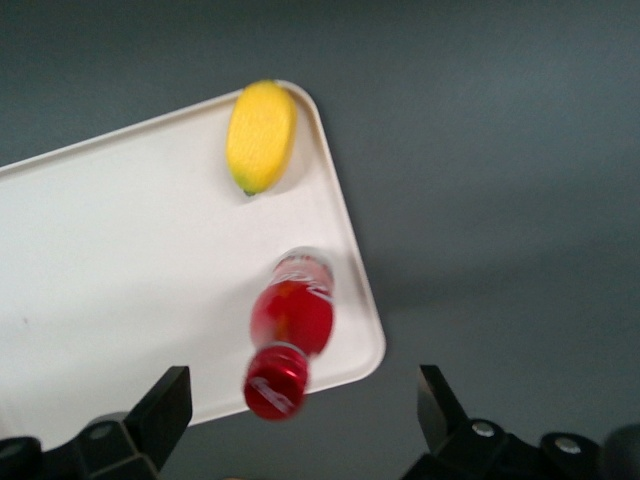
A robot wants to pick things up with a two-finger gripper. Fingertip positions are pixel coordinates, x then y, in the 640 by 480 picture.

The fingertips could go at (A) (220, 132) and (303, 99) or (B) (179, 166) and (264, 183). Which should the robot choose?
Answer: A

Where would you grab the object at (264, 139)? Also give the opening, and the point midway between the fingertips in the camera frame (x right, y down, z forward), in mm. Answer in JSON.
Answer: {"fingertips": [[221, 132], [307, 152]], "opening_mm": 69, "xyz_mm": [-47, -77, 303]}

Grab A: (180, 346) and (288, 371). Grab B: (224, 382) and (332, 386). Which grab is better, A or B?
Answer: B

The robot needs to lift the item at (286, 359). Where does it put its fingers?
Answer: [[233, 338], [332, 353]]

